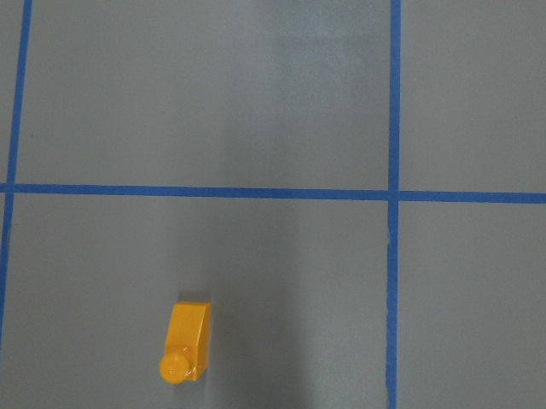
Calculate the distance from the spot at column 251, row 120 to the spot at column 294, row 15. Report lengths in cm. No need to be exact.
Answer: 12cm
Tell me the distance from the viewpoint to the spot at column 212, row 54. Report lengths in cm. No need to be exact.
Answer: 41cm
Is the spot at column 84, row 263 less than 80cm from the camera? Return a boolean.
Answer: true
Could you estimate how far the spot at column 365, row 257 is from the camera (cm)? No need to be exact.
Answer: 38cm
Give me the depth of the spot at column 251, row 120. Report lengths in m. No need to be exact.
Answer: 0.40m
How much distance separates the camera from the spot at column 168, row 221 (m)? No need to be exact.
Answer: 0.40m
